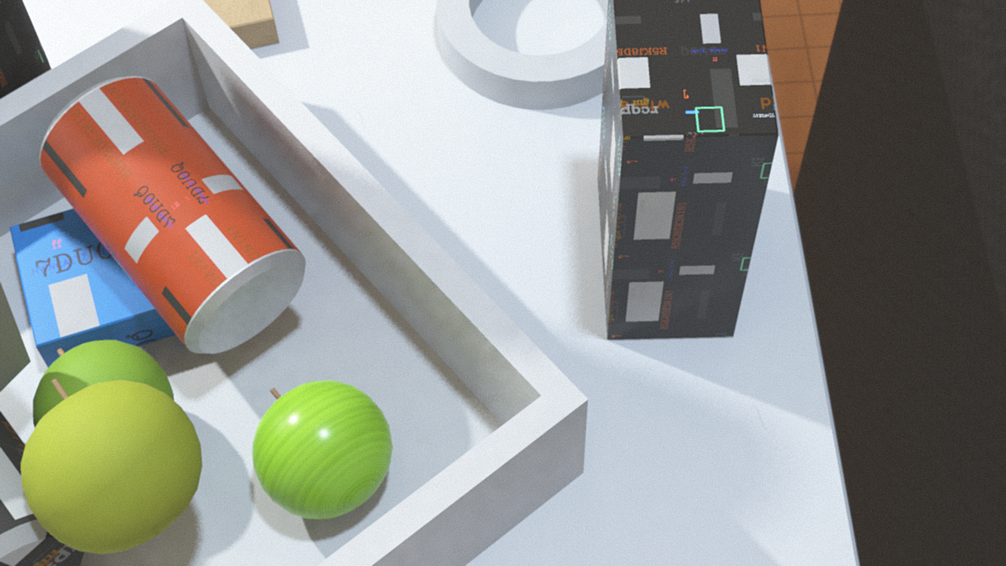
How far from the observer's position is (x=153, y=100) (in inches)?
27.50

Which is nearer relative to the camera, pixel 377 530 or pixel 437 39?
pixel 377 530

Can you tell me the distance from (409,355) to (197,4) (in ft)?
0.668

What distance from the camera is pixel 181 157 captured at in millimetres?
681

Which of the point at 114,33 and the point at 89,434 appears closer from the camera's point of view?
the point at 89,434

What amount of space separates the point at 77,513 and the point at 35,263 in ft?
0.605

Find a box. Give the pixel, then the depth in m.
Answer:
(682, 163), 0.615 m

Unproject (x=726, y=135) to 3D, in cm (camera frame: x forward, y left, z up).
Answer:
(60.0, -8.7, 5.8)

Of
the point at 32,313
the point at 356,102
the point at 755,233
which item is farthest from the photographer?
the point at 356,102

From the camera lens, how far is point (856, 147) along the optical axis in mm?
1176

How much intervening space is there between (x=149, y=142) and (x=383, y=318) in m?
0.143

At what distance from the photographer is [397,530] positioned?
0.612 meters

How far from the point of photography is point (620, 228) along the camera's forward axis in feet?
2.148

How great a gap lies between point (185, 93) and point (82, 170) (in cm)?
12.3

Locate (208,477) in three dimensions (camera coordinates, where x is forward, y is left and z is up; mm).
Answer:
(704, 136, -89)

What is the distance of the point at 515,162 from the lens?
795mm

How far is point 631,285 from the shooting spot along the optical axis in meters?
0.696

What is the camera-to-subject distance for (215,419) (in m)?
0.719
